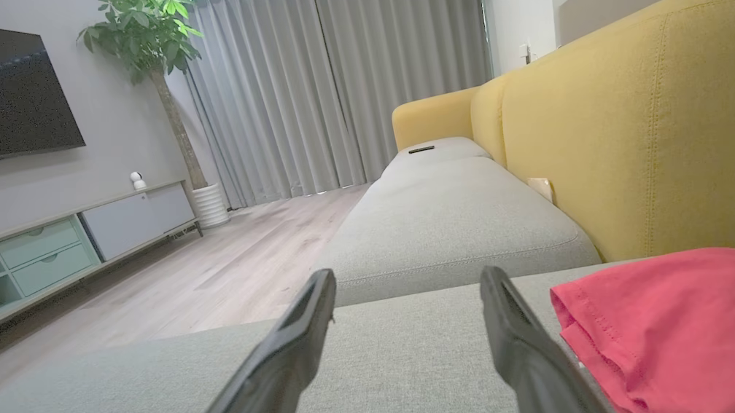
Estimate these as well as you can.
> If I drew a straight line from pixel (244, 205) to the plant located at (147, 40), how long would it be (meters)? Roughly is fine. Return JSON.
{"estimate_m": 1.7}
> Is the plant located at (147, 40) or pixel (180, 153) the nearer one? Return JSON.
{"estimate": "plant located at (147, 40)"}
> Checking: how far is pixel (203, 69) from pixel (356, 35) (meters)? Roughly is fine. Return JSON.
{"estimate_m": 1.6}
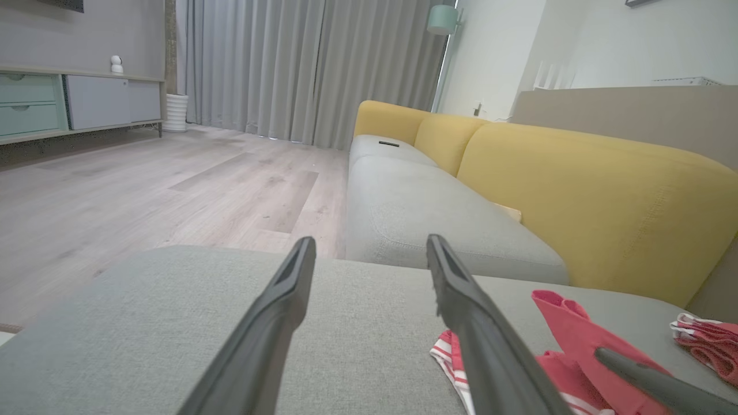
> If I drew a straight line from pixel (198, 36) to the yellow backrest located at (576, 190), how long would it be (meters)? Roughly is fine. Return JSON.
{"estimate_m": 4.0}
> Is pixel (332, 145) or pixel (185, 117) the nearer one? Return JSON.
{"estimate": "pixel (185, 117)"}
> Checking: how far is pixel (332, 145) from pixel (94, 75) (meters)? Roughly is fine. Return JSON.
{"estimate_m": 2.4}
